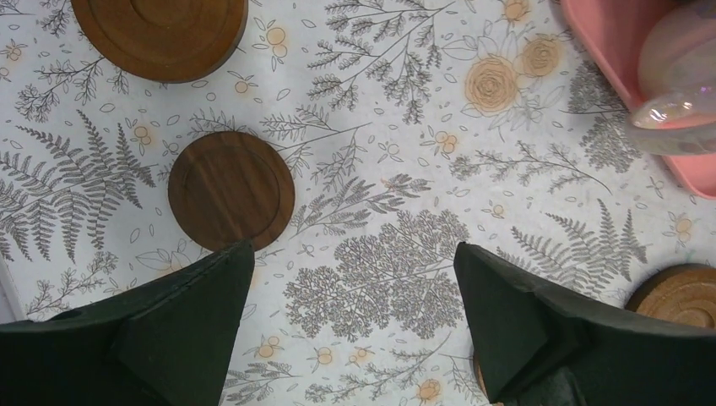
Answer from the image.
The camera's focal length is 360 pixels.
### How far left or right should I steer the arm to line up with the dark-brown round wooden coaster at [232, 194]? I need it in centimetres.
9.0 centimetres left.

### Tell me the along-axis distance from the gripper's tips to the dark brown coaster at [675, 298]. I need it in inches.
1.9 inches.

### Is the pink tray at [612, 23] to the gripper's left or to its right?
Right.

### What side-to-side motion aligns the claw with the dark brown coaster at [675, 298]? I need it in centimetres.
25.7 centimetres right.

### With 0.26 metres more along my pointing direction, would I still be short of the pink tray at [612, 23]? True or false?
False.

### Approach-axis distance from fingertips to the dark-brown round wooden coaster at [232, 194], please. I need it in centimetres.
9.3 centimetres.

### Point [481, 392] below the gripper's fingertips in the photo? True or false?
True.

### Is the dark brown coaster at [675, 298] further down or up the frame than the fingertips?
Down.

